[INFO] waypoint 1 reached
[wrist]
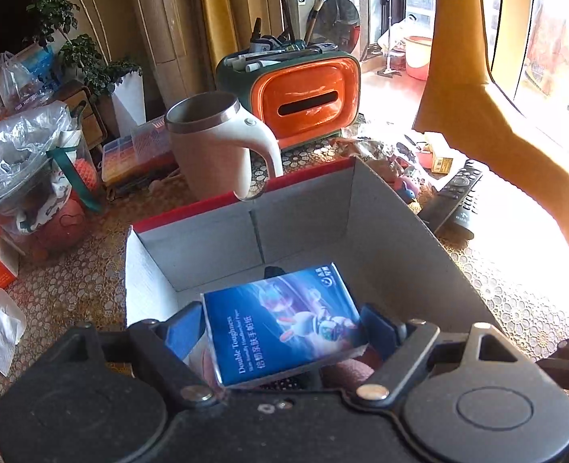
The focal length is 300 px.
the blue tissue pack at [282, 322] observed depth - 13.0 cm.
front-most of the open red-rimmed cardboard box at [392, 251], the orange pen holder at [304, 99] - The open red-rimmed cardboard box.
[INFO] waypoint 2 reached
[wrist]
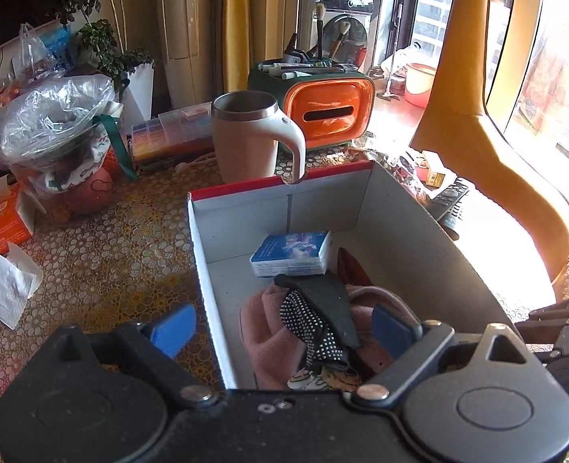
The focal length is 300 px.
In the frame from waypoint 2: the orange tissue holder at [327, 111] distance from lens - 46.0 cm.
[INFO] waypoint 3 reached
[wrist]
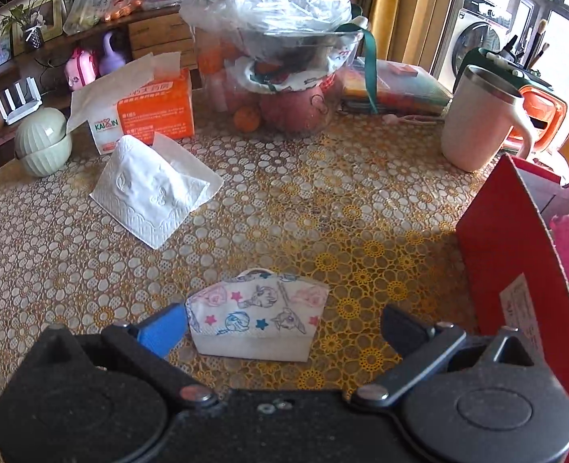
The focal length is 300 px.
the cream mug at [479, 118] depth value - 29.1 cm.
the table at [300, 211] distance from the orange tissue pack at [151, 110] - 20.7 cm.
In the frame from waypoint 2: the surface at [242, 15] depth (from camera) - 122.5 cm.
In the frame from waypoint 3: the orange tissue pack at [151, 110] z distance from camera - 30.0 cm.
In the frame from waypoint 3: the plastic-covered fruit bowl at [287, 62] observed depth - 29.7 cm.
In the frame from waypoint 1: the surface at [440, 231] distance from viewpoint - 32.5 cm.
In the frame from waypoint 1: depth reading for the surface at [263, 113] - 37.7 cm.
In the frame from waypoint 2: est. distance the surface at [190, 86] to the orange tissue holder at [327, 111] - 131.1 cm.
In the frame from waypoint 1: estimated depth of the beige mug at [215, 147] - 30.4 cm.
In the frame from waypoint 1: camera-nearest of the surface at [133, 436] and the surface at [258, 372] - The surface at [133, 436].
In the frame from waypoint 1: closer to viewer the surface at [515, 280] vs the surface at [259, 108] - The surface at [515, 280].
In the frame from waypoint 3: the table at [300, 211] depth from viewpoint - 28.8 cm.
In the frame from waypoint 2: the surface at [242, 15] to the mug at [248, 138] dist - 131.8 cm.
